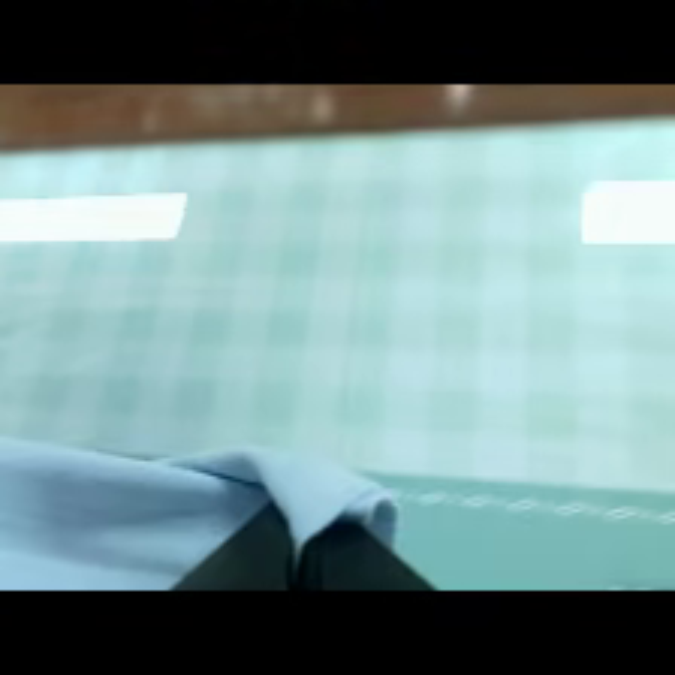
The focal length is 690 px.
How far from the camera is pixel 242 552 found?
0.15 m
